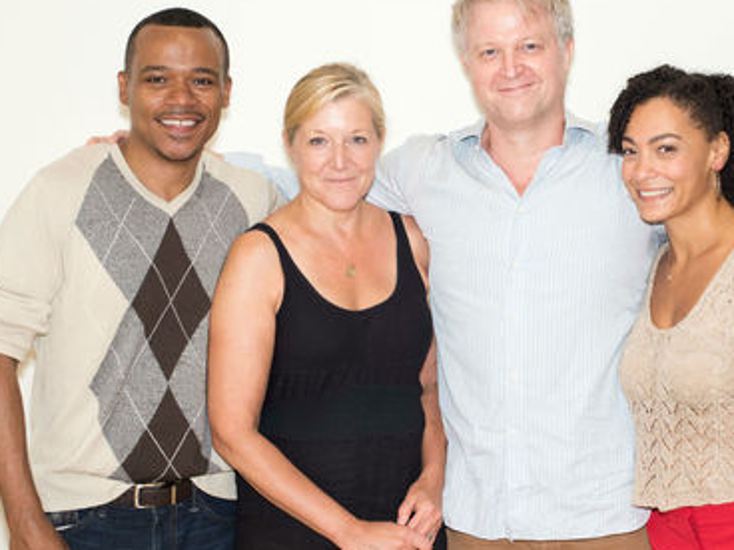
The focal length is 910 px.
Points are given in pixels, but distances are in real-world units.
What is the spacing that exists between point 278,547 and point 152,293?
2.01 ft

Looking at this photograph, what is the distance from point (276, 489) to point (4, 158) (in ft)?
5.28

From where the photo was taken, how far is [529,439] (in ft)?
6.70

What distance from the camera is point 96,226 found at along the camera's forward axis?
80.8 inches

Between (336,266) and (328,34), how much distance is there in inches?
44.6

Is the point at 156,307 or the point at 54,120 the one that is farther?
the point at 54,120

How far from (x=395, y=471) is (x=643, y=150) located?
90 cm

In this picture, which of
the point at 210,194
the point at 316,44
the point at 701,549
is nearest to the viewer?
the point at 701,549

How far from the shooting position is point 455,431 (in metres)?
2.16

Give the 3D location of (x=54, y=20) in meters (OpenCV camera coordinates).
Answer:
(-0.95, -0.78, 2.91)

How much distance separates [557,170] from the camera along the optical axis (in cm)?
213

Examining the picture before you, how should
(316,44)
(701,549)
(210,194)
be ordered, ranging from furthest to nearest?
1. (316,44)
2. (210,194)
3. (701,549)

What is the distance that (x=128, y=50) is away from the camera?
2234 mm

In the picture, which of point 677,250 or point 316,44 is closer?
point 677,250

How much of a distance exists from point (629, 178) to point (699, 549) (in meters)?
0.81

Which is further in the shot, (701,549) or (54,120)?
(54,120)

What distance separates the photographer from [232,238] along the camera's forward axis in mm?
2172

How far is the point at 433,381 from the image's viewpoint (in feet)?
7.52

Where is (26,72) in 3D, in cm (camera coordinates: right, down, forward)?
(-104, -62, 293)

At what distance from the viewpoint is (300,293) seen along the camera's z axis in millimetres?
1961

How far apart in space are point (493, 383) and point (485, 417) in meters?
0.08

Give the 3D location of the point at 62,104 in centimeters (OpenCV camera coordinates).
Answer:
(-94, -53, 294)

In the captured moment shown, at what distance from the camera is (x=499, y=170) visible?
7.11 ft
